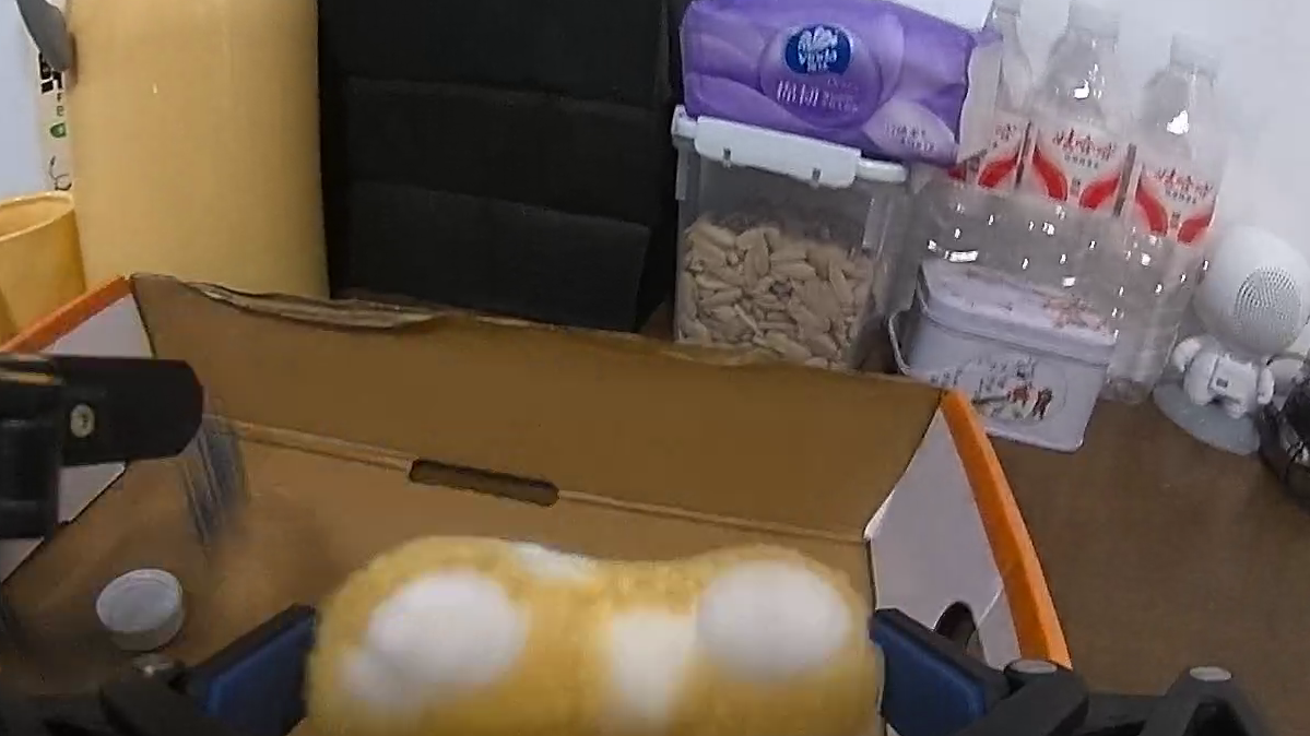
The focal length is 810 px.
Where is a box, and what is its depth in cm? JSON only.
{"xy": [792, 223], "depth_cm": 36.2}
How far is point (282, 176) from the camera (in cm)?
36.8
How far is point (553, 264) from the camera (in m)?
0.43
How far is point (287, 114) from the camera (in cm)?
35.7
